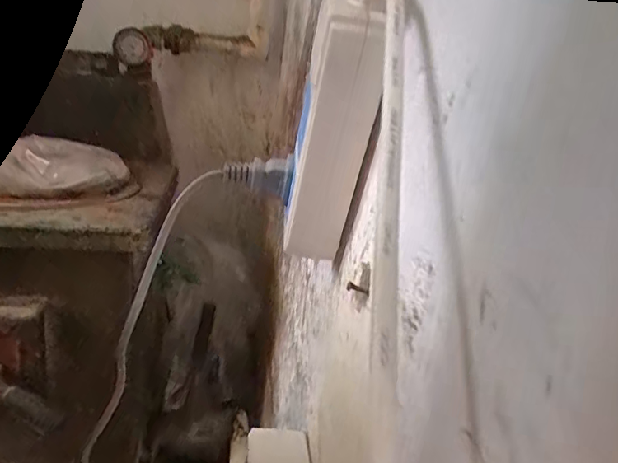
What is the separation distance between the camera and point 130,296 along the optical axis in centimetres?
46.6

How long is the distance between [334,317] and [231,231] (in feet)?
1.633

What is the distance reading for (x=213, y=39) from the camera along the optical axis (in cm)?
84.5

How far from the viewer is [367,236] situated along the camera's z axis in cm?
23.6

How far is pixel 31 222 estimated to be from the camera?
46.9 cm

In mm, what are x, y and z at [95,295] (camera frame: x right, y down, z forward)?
(-198, 59, 462)

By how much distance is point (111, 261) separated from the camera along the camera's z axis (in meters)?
0.467

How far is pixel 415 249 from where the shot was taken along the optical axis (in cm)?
17.2

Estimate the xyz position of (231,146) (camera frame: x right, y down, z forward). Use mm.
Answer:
(-151, -165, 966)

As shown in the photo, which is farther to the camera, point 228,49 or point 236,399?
point 228,49

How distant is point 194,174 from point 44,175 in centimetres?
42.2

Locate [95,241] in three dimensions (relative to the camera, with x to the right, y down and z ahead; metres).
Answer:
(-0.201, 0.010, 0.470)

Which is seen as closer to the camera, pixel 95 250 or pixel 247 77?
pixel 95 250

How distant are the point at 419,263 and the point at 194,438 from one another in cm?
71.4

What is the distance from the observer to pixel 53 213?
485 millimetres

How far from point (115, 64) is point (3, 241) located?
0.433 meters

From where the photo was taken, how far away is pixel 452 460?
0.130 meters

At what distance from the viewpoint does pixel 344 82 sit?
26.5cm

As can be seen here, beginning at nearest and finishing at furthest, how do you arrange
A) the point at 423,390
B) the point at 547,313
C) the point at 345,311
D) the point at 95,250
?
the point at 547,313
the point at 423,390
the point at 345,311
the point at 95,250

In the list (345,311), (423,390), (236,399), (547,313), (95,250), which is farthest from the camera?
(236,399)

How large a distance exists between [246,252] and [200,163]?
0.989 ft

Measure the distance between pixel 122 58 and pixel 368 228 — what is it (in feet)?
2.240
